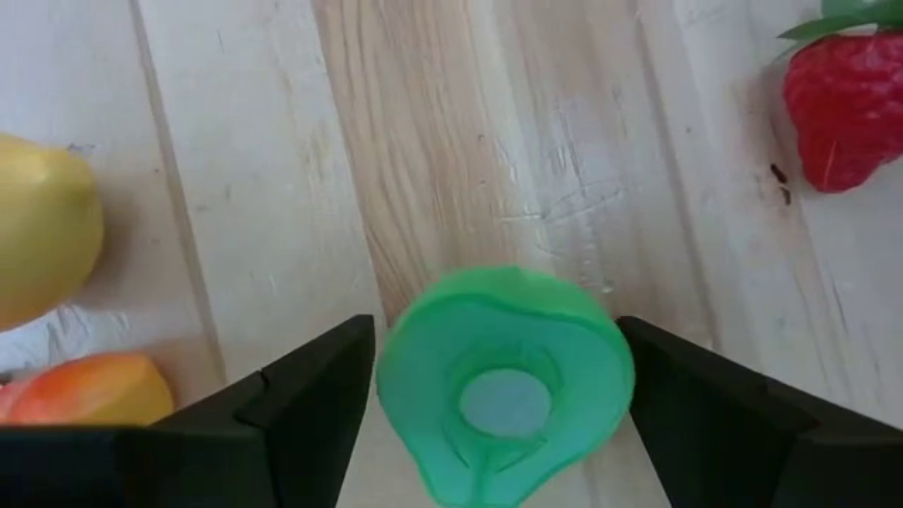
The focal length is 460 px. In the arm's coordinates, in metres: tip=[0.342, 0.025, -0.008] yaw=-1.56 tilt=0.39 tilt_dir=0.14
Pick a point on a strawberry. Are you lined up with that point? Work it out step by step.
Strawberry: pixel (847, 105)
Spot straight below the gripper: (496, 332)
Gap right in the picture: about 0.069 m
Gap up in the picture: about 0.047 m
Picture right, in the arm's axes = (cos(yaw), sin(yaw)) = (cos(-1.56), sin(-1.56)) = (0.011, -1.000)
Picture up, in the arm's axes = (-sin(yaw), cos(yaw)) = (1.000, 0.011)
Move = gap right * picture right + gap up * picture up = 0.069 * (0.011, -1.000) + 0.047 * (1.000, 0.011) = (0.048, -0.068) m
New position = tip + move = (0.342, 0.025) + (0.048, -0.068) = (0.390, -0.043) m
Distance to move = sqrt(0.048^2 + (-0.068)^2) = 0.083 m
Lined up (within 0.02 m)? 0.083 >= 0.02, so no
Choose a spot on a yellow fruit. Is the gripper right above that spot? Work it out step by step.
Yellow fruit: pixel (43, 227)
Spot straight below the gripper: (496, 332)
Gap right in the picture: about -0.093 m
Gap up in the picture: about 0.023 m
Picture right, in the arm's axes = (cos(yaw), sin(yaw)) = (cos(-1.56), sin(-1.56)) = (0.011, -1.000)
Picture up, in the arm's axes = (-sin(yaw), cos(yaw)) = (1.000, 0.011)
Move = gap right * picture right + gap up * picture up = -0.093 * (0.011, -1.000) + 0.023 * (1.000, 0.011) = (0.022, 0.093) m
New position = tip + move = (0.342, 0.025) + (0.022, 0.093) = (0.364, 0.118) m
Distance to move = sqrt(0.022^2 + 0.093^2) = 0.096 m
Lined up (within 0.02 m)? 0.096 >= 0.02, so no
